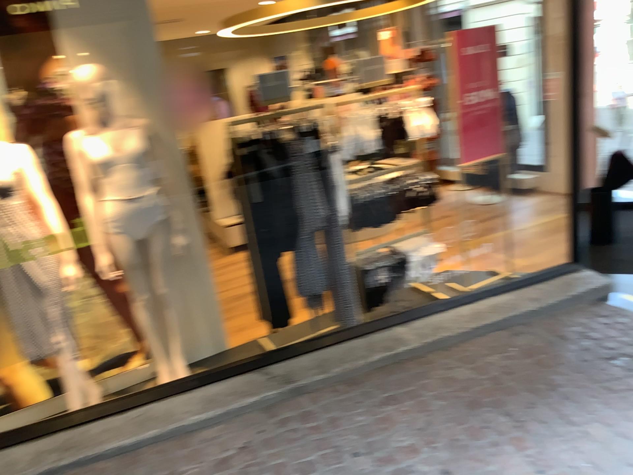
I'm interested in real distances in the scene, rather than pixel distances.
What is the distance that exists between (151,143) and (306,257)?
3.57ft

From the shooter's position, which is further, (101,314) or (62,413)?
(101,314)

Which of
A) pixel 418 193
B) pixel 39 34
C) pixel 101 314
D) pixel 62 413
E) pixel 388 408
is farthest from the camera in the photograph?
pixel 418 193

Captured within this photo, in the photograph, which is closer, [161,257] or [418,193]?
[161,257]

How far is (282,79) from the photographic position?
2896 mm

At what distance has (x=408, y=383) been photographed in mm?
2588

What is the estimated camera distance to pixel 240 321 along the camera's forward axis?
14.9 ft

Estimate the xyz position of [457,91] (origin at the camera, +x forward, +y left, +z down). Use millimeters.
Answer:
(3334, -932, -930)

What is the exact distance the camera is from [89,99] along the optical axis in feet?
8.48

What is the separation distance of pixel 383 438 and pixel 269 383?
0.63 meters

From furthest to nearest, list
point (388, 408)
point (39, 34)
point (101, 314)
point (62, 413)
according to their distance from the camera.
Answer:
point (101, 314), point (62, 413), point (39, 34), point (388, 408)

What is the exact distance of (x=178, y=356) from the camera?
3.34 meters

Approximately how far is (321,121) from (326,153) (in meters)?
0.18

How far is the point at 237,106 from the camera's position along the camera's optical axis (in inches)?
112

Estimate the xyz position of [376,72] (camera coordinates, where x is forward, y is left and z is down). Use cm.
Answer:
(314, -39, -100)

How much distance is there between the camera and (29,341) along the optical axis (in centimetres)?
250

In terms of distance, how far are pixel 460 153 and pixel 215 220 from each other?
5.45 ft

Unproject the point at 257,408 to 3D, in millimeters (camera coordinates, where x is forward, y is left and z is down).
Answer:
(2469, 254, 802)

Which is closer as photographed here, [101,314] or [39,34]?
[39,34]

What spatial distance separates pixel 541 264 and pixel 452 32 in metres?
2.31

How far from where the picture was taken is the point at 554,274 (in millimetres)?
3551

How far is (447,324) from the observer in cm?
303

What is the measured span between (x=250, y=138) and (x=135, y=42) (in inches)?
31.9
